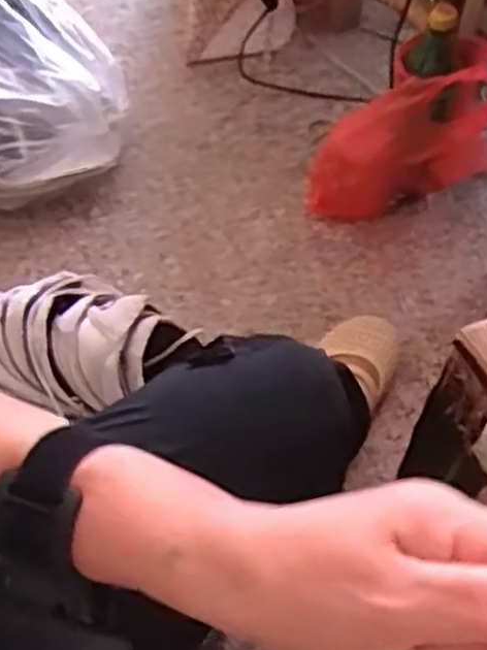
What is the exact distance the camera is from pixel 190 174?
119.1 centimetres

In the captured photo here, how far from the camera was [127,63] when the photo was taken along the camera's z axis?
1328 mm

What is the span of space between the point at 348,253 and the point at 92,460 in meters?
0.835

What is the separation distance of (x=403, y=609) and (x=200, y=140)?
104.4 centimetres

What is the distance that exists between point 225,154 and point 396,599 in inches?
39.78

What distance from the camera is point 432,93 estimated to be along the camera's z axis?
958mm

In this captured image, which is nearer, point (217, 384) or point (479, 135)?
point (217, 384)

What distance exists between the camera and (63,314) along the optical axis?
84.2 centimetres

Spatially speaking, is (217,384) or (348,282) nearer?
(217,384)

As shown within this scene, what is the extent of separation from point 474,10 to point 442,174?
19.1 cm

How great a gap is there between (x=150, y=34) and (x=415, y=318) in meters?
0.659

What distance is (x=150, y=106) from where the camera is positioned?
1238mm

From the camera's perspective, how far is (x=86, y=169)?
3.659 feet

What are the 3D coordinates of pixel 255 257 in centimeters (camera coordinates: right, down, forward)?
(1.5, -8.5, 108.8)

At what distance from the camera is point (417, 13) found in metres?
1.110

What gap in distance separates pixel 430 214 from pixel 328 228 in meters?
0.141

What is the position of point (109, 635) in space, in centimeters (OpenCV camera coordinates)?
(-5.2, 12.0, 30.5)

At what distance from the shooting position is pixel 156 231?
1118 mm

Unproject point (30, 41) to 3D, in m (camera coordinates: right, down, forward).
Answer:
(-0.267, -0.348, 1.057)

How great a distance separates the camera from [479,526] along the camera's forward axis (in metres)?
0.255
